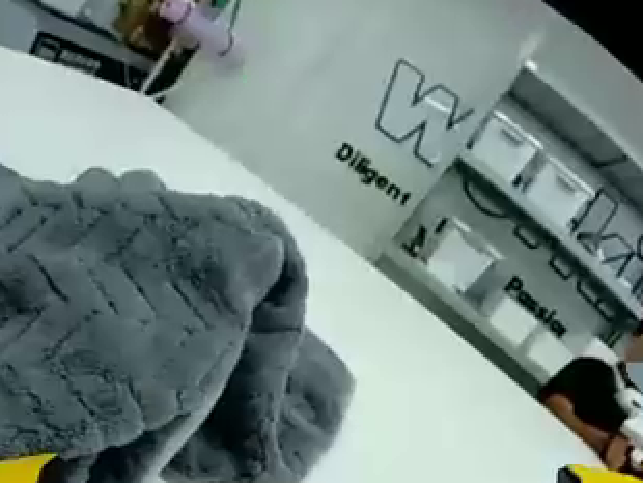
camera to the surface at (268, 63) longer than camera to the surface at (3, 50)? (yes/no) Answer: Yes
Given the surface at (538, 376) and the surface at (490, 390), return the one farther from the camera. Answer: The surface at (538, 376)
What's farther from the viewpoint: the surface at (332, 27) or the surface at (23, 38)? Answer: The surface at (332, 27)
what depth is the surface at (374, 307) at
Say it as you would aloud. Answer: Sixty-four centimetres
